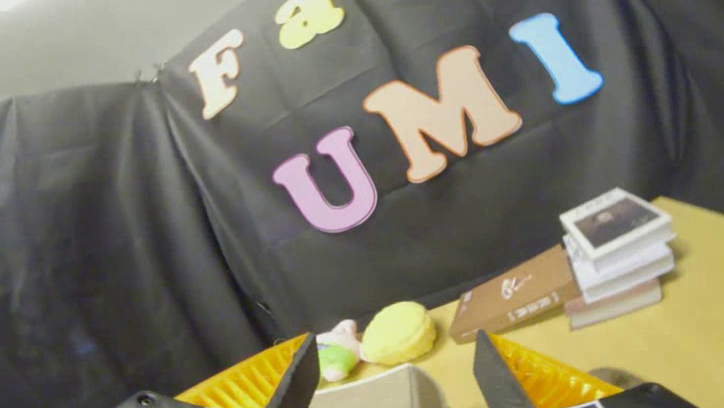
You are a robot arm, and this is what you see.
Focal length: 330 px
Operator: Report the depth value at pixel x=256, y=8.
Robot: Seen from the camera, pixel x=256, y=8 lies at a depth of 100.6 cm.
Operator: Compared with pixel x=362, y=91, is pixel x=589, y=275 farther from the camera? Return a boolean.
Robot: False
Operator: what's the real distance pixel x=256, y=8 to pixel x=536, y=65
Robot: The Euclidean distance from pixel x=256, y=8 to pixel x=536, y=65 measures 102.7 cm.
